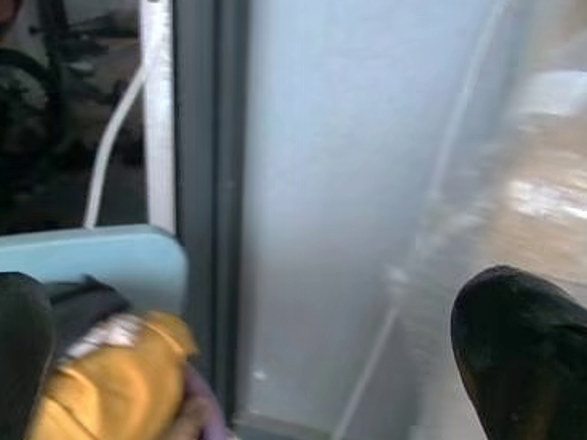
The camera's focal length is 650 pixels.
[INFO] the spot at (x=312, y=15) depth estimate: 31.7 inches.
[INFO] farther object (the spot at (x=352, y=93) | the spot at (x=147, y=431)): The spot at (x=352, y=93).
[INFO] the spot at (x=261, y=237) or the spot at (x=480, y=341) in front: The spot at (x=480, y=341).
[INFO] the spot at (x=98, y=277) distance from the spot at (x=352, y=93): 16.8 inches.
[INFO] the spot at (x=480, y=341) distance from the spot at (x=570, y=188): 8.8 inches.
